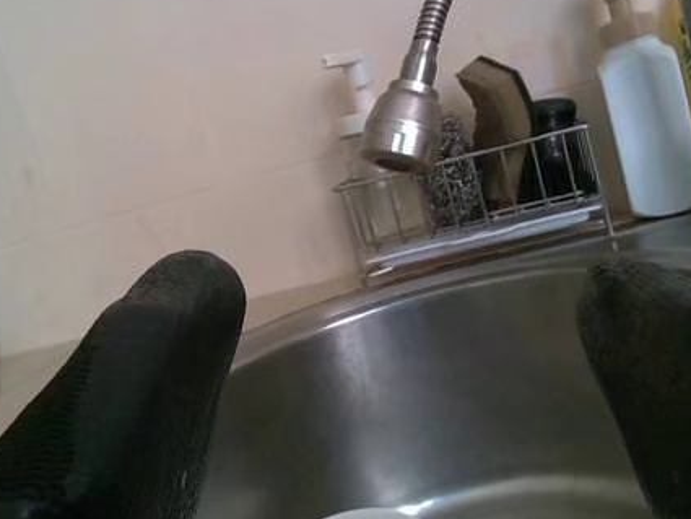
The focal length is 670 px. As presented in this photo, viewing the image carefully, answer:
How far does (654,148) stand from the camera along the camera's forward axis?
1.534 ft

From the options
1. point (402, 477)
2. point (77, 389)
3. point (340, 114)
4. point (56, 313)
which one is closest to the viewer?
point (77, 389)

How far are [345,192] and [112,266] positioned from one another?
10.43 inches

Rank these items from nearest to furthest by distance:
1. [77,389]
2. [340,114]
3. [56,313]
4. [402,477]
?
[77,389] → [402,477] → [340,114] → [56,313]

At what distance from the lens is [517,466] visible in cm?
49.0

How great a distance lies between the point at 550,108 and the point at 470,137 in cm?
6.6

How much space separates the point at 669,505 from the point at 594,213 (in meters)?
0.434

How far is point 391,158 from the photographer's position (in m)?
0.325

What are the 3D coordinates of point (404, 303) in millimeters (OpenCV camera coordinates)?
(44, 32, 501)

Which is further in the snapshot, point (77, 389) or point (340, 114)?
point (340, 114)

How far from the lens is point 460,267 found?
512mm

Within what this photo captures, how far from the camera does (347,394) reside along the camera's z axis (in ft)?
1.624

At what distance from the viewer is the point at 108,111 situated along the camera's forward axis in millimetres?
633

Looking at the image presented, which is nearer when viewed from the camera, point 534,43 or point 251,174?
point 534,43

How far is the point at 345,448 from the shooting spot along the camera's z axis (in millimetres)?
490

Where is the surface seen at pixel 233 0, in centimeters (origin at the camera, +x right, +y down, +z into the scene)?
(-10.1, -23.1, 58.0)

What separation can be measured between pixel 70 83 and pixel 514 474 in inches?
20.69

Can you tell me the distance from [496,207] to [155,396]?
1.510ft

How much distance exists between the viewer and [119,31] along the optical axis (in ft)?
2.004

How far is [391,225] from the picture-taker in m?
0.554

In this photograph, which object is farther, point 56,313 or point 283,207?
point 56,313

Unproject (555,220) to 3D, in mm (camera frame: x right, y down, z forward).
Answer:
(156, -29, 489)

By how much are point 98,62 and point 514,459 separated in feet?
1.657
